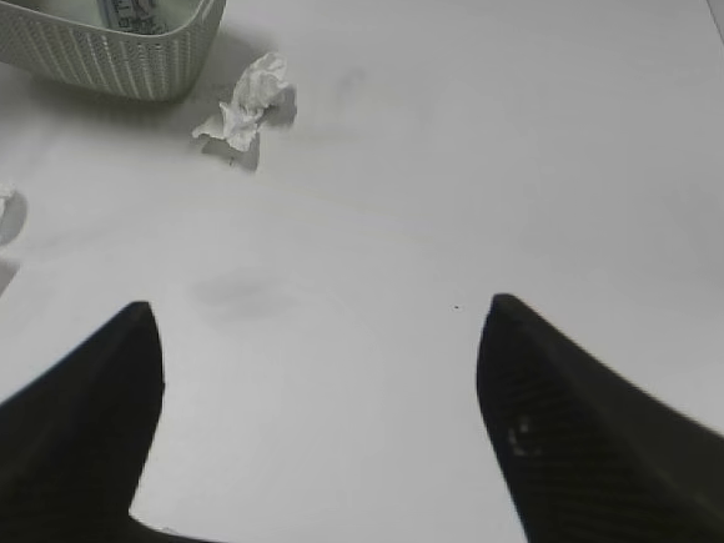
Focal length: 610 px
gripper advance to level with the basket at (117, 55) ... 32 centimetres
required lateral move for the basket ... Left
